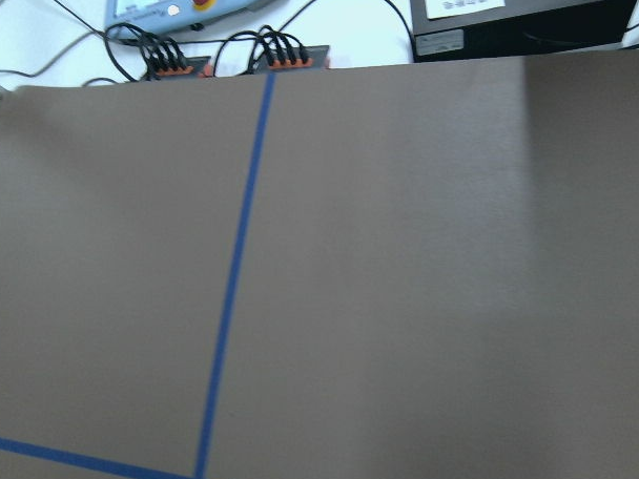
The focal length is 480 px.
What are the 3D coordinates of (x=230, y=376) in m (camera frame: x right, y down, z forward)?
(-0.077, 0.120, 0.422)

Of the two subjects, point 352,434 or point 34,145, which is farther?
point 34,145

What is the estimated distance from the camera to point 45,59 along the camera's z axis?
844mm

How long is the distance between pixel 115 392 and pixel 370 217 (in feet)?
0.938

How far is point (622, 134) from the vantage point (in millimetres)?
399

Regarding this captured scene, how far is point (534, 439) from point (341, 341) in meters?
0.158

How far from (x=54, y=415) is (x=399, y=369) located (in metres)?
0.332

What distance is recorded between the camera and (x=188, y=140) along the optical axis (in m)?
0.535

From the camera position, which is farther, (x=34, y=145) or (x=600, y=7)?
(x=34, y=145)

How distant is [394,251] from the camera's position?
420mm

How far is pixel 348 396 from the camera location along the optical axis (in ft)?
1.271

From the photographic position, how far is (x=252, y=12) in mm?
684

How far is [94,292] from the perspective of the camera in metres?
0.498

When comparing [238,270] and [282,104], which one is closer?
[238,270]

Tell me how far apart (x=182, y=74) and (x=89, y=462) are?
0.471 metres

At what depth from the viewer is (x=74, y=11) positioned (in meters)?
0.866

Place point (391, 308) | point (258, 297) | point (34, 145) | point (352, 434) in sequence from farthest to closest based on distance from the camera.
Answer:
point (34, 145)
point (258, 297)
point (391, 308)
point (352, 434)

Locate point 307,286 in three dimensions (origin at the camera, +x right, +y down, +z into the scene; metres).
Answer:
(-0.011, 0.042, 0.432)

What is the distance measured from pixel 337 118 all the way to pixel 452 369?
264 mm

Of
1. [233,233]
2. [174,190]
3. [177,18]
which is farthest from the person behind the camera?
[177,18]

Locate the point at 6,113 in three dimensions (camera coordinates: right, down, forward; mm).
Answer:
(-412, -166, 638)

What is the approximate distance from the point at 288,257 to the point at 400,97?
0.631 feet

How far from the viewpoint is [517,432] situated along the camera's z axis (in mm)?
345
